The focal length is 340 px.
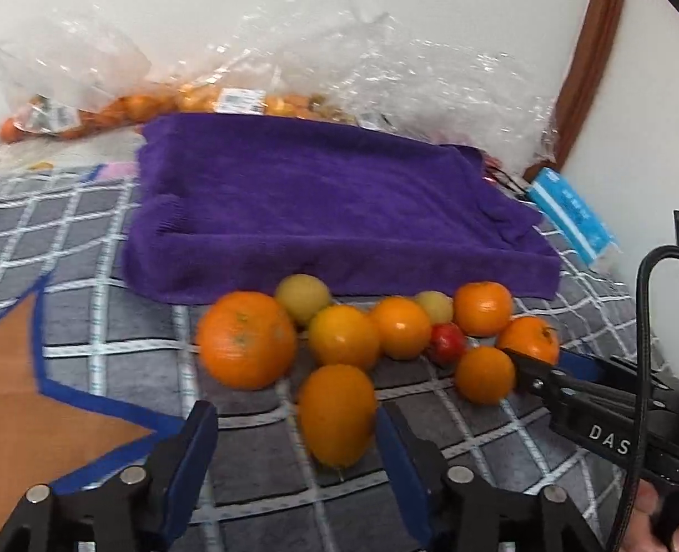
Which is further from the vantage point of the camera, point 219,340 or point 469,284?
point 469,284

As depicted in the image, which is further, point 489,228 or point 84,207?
point 489,228

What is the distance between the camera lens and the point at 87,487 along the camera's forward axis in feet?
0.26

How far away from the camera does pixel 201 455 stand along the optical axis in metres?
0.08

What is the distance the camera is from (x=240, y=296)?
13.6 cm

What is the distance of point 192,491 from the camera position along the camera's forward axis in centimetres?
7.1

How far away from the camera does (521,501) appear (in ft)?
0.20

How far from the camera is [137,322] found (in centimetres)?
13.9

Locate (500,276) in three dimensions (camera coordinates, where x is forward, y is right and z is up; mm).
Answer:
(239, 122, 3)

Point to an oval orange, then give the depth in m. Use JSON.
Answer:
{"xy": [338, 415], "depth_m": 0.111}

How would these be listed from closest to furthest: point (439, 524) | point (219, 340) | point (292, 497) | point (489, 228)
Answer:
point (439, 524)
point (292, 497)
point (219, 340)
point (489, 228)

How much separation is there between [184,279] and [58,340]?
7.0 centimetres

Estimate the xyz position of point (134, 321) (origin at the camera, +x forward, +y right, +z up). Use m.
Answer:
(0.138, -0.096, -0.019)

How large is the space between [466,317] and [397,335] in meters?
0.06

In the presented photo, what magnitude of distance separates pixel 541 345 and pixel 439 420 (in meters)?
0.08

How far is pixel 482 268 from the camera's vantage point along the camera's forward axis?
226mm

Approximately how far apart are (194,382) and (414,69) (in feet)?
1.43

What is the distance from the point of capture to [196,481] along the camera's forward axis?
2.93 inches
